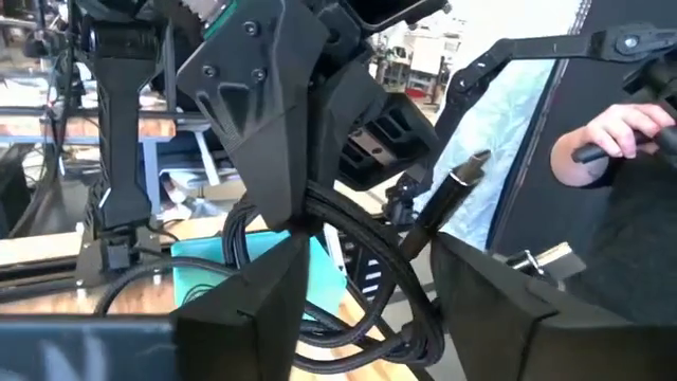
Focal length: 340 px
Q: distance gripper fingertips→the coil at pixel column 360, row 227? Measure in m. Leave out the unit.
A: 0.009
